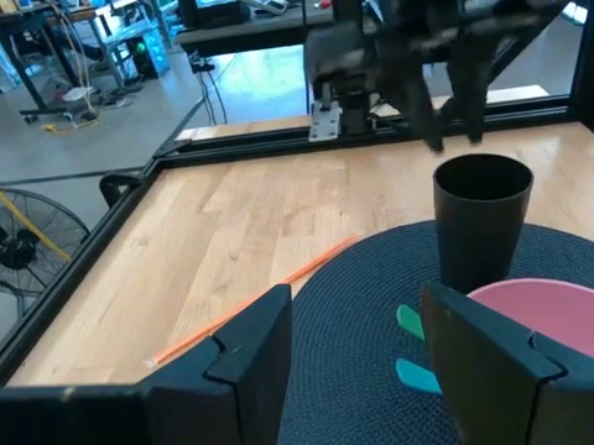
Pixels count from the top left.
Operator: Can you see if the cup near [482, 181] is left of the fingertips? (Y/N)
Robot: N
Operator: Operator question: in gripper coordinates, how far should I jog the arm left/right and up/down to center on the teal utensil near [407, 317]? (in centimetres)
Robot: It's 5.0 centimetres to the right and 9.3 centimetres down in the gripper's frame.
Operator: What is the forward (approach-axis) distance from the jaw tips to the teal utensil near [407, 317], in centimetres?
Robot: That'd be 13.5 centimetres.
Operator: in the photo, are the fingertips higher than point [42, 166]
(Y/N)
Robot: N.
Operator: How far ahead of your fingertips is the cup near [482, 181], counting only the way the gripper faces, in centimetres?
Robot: That'd be 25.7 centimetres.
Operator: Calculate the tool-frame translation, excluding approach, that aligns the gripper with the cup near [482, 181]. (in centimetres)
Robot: To line the gripper up with the cup near [482, 181] in its own frame, it should move 13.8 centimetres to the right and 2.9 centimetres down.
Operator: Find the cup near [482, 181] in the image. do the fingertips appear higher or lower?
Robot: The fingertips are lower in the image.
